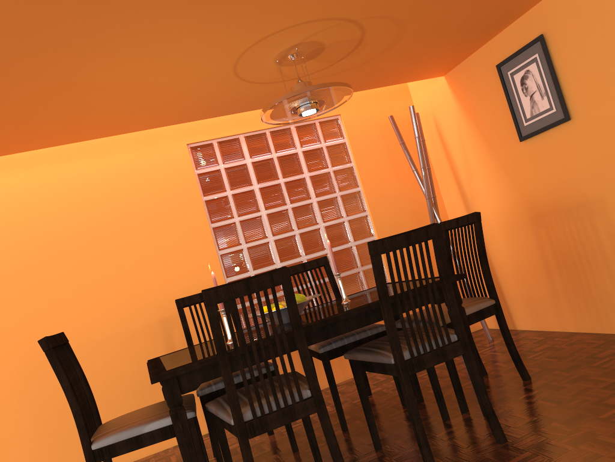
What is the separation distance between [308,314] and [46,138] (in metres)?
1.52

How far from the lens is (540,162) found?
9.57 feet

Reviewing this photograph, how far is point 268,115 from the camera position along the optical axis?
238cm

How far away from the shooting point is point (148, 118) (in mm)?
2685

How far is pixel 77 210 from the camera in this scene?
3081 millimetres

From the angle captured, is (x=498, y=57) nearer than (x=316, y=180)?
Yes

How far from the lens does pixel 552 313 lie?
312 cm

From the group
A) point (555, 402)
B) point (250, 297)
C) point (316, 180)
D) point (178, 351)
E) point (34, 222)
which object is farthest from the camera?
point (316, 180)

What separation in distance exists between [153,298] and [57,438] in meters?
0.89

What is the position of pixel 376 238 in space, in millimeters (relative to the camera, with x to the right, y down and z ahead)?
(476, 52, 3657)

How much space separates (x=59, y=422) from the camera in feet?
9.50

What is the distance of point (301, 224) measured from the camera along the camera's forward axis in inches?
138

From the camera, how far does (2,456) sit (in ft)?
9.17

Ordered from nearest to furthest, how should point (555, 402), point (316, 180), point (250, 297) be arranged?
point (250, 297), point (555, 402), point (316, 180)

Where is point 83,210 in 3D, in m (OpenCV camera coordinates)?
(-1.30, -0.12, 3.09)

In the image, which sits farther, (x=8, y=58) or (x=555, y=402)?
(x=555, y=402)

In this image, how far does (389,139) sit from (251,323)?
63.3 inches

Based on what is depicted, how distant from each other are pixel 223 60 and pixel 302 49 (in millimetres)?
374

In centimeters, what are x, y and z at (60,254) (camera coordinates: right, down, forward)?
(-140, 13, 302)

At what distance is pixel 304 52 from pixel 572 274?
1858 mm

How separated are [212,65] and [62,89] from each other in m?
0.61

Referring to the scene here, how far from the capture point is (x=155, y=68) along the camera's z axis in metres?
2.15

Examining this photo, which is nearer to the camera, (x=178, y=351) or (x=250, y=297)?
(x=250, y=297)
